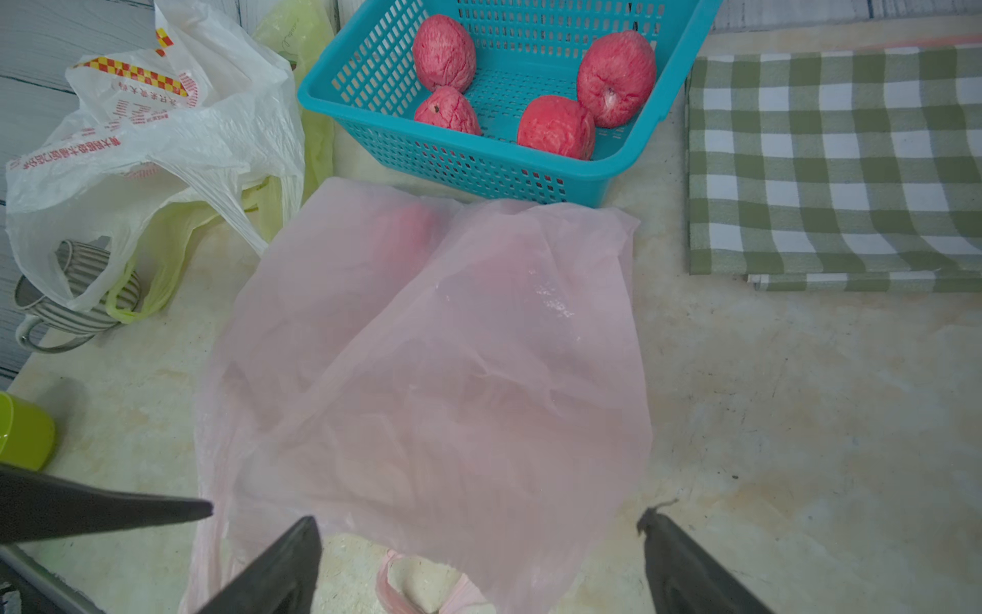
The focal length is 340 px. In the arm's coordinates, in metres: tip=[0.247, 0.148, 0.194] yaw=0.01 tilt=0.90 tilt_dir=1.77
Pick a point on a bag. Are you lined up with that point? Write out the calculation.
Bag: at (182, 126)
Spot straight below the gripper: (544, 499)
Offset right in the image ≈ -0.319 m
Offset up in the image ≈ 0.304 m
Image right, in the arm's axes = (cos(yaw), sin(yaw)) = (cos(0.01), sin(0.01)) = (1.000, 0.010)
Image up, in the arm's axes = (-sin(yaw), cos(yaw)) = (-0.010, 1.000)
Move = offset right × image right + offset up × image up = -0.319 × (1.000, 0.010) + 0.304 × (-0.010, 1.000) = (-0.322, 0.301) m
Goal = tip + move = (0.247, 0.148) + (-0.322, 0.301) = (-0.075, 0.449) m
Distance to move = √((-0.322)² + 0.301²) = 0.441 m
Lined up (within 0.02 m)? 0.441 ≥ 0.02, so no
